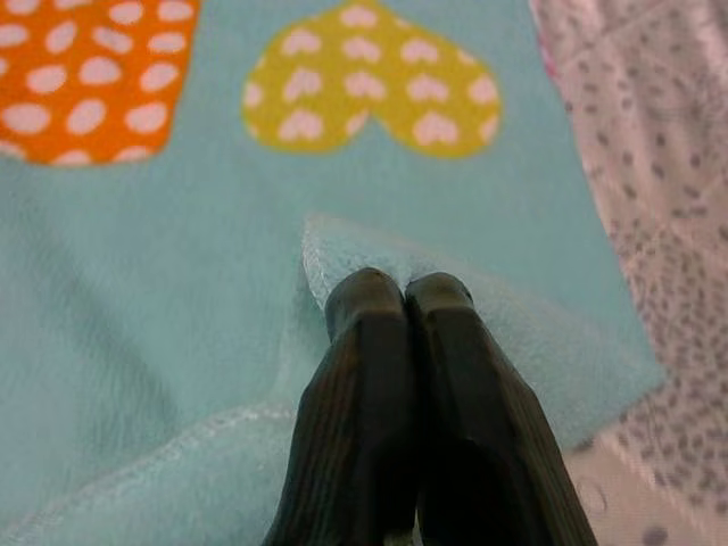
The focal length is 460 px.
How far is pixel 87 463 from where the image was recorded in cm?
13.6

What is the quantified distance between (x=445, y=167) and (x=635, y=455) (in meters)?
0.130

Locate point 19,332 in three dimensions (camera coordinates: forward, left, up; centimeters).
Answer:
(15.7, 11.5, -2.1)

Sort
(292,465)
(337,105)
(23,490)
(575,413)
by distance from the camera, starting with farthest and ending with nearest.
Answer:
(337,105) > (575,413) > (23,490) > (292,465)

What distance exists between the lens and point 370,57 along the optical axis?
0.790 ft

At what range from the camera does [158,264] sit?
173 mm

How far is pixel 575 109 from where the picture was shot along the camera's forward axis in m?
0.239

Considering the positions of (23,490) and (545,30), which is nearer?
(23,490)

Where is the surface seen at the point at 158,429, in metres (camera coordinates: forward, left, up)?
(0.142, 0.062, -0.049)

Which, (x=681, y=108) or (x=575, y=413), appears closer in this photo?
(x=575, y=413)

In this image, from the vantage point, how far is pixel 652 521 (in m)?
0.146

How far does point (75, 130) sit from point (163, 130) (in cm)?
3.8

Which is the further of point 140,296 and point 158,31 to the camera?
point 158,31

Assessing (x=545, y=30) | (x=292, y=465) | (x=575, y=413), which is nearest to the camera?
(x=292, y=465)

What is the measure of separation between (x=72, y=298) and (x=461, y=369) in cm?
15.3

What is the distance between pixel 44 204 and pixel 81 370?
76 millimetres

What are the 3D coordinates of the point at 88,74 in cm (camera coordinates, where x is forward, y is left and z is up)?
(22.4, 13.2, 9.4)

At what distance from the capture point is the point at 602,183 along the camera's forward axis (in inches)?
8.52

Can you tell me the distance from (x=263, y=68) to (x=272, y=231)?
0.100m

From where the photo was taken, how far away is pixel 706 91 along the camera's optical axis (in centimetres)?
25.5

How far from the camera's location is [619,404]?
162mm

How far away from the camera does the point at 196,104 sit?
0.713 ft
